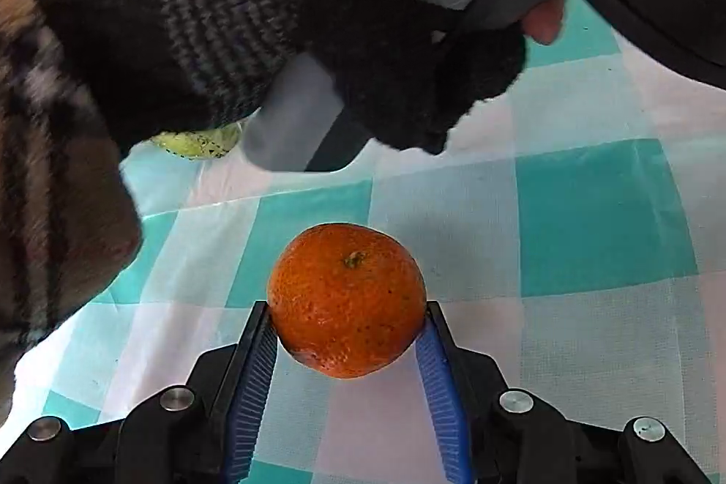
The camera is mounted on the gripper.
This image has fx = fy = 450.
Query: If the photo were rotated a quarter turn counterclockwise, would the green checked cloth at pixel <644, 242> end up nearer the bottom or top?
Result: top
Query: Should the operator aim the camera further left or right to push the green checked cloth at pixel <644, 242> out of the frame sooner?
Result: left
